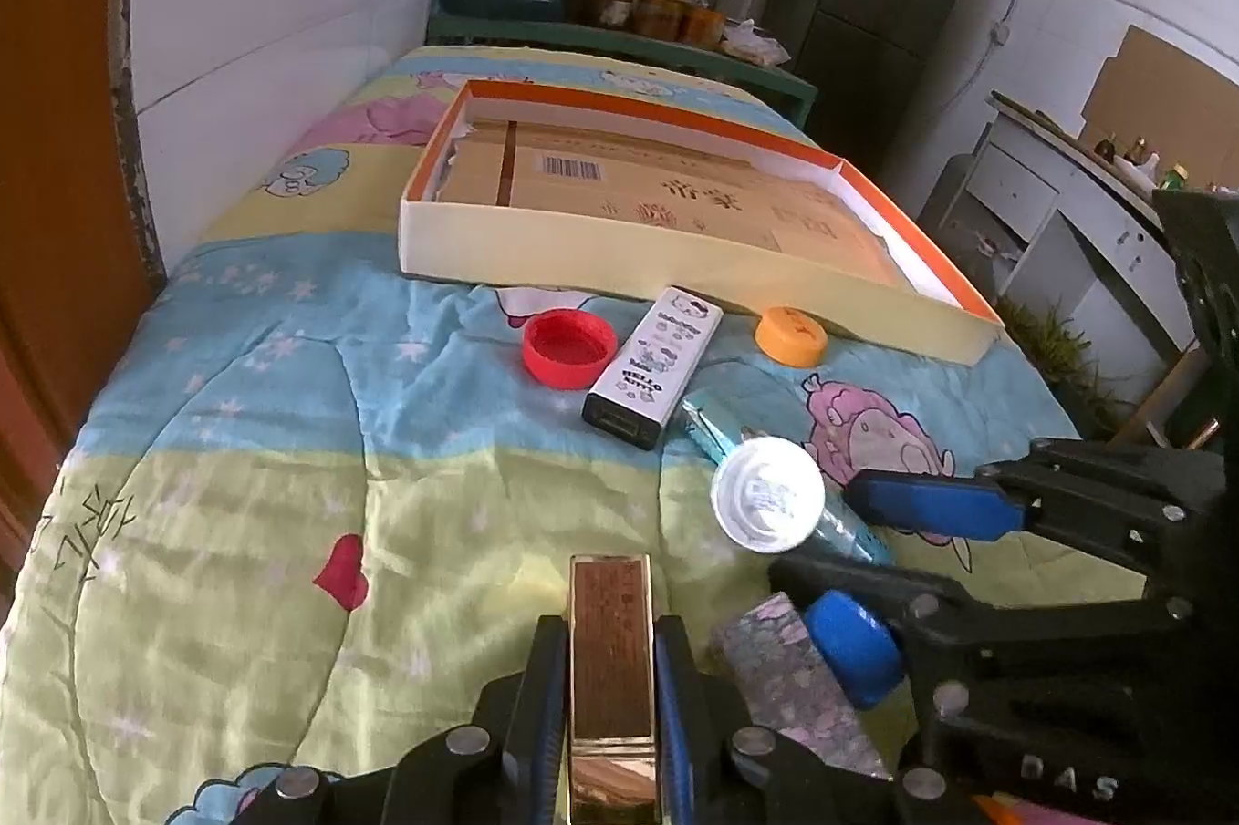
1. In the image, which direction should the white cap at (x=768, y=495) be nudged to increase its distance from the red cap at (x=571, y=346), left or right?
right
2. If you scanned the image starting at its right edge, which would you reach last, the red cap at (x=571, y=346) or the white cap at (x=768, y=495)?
the red cap
